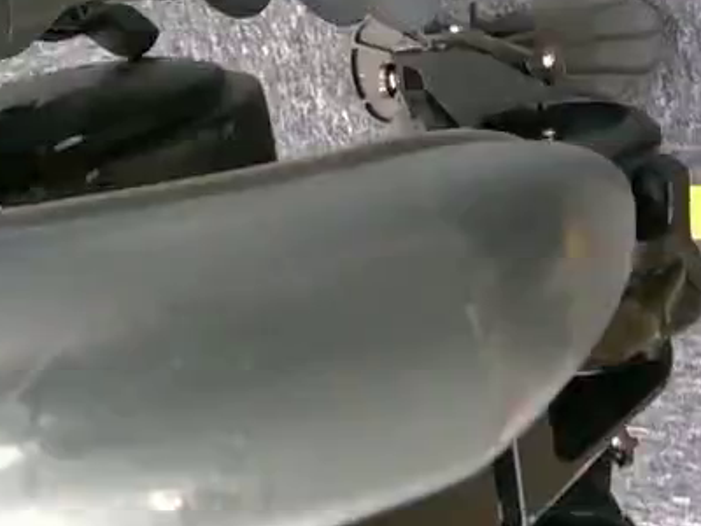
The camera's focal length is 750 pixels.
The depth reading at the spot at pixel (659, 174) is 21.7 cm.
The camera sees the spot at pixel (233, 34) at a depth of 66.6 cm.
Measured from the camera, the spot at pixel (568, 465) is 21.0 cm away.
